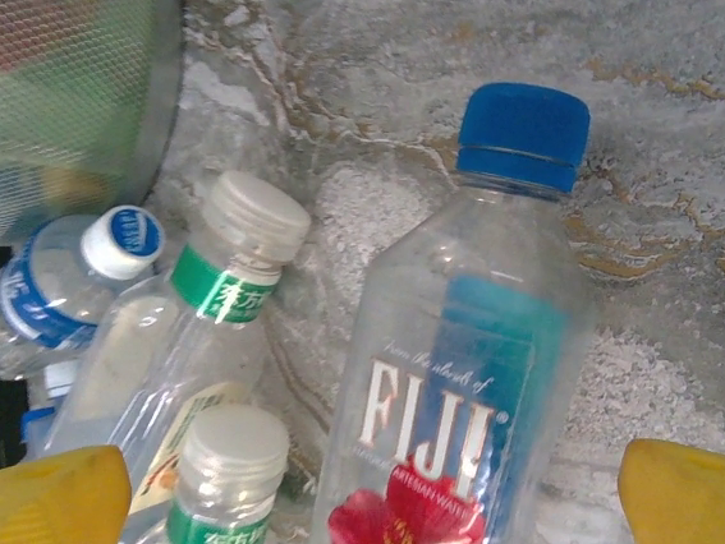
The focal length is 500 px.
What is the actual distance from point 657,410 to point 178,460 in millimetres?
174

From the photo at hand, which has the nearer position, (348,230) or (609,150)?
(609,150)

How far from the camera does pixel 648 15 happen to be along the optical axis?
13.3 cm

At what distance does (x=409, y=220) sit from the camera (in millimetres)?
180

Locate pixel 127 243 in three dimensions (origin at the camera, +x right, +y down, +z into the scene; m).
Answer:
(-0.107, -0.013, 0.229)

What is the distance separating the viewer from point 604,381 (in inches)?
5.55

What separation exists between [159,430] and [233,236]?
3.25 inches

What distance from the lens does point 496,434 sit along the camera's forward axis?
0.343 feet

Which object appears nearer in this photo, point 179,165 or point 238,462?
point 238,462

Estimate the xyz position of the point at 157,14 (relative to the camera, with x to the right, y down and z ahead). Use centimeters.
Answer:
(-10.1, -12.7, 24.7)

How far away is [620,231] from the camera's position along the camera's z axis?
5.41 inches

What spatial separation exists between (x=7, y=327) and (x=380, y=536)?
0.802ft

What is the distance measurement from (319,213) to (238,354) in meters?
0.066

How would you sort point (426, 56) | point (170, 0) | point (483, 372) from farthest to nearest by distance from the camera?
point (170, 0), point (426, 56), point (483, 372)

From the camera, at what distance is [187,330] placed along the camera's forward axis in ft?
0.630

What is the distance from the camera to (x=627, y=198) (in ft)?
0.448

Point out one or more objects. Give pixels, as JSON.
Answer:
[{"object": "clear Fiji bottle", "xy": [458, 395]}]

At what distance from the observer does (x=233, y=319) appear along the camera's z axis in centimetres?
19.6
